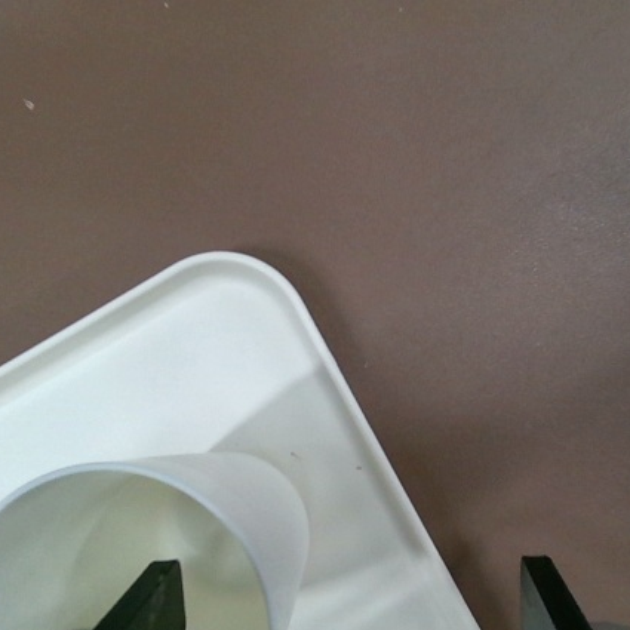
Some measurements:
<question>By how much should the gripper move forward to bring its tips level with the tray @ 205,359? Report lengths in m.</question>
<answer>Approximately 0.052 metres.</answer>
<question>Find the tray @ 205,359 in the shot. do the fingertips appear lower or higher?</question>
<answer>The fingertips are lower in the shot.</answer>
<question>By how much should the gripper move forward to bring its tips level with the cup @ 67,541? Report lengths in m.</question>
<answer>Approximately 0.005 metres.</answer>
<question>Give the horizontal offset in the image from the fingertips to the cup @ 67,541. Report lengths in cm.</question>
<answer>Maybe 8.4 centimetres to the left.</answer>
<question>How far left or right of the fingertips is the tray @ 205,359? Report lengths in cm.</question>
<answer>5.6 centimetres to the left, approximately.</answer>
